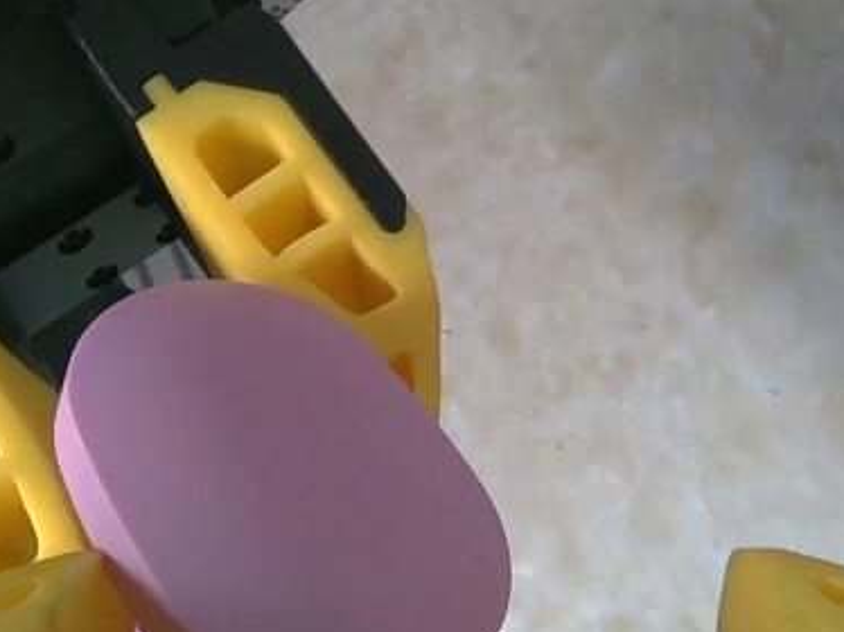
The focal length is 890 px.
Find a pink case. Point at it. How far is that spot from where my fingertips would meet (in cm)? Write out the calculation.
Where the fingertips would meet: pixel (430, 593), depth ≈ 9.3 cm
Pink case: pixel (301, 540), depth ≈ 8.8 cm
Forward = object depth − fingertip depth = 8.8 − 9.3 = -0.5 cm
Right of the fingertips ≈ -1.3 cm
Down from the fingertips ≈ -0.7 cm
Straight-line distance = √(forward² + right² + down²) = √((-0.5)² + (-1.3)² + (-0.7)²) = 1.6 cm
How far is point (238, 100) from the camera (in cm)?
12.4
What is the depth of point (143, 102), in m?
0.121
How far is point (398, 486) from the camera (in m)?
0.097
